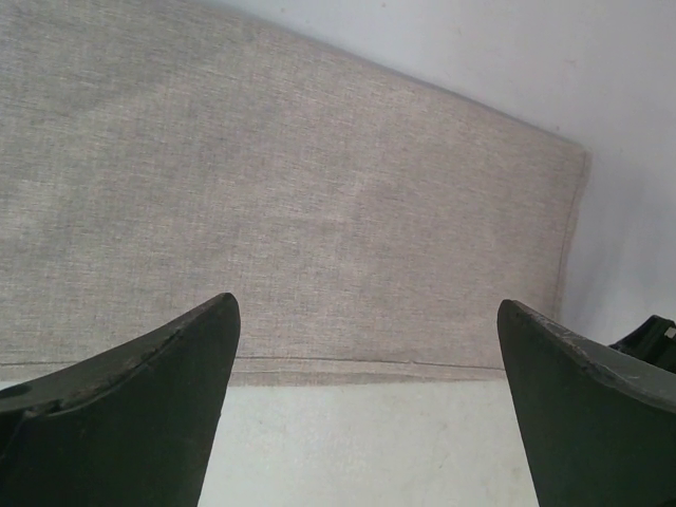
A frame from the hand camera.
From where the camera stands, is the surface at (x=190, y=208) or the surface at (x=479, y=167) closer? Tell me briefly.
Going with the surface at (x=190, y=208).
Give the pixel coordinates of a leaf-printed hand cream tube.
This photo doesn't show any leaf-printed hand cream tube.
How far apart, point to point, are the napkin seen at (x=237, y=191) and the surface at (x=331, y=176)? Tell me briefly.
About 7.2 cm apart.
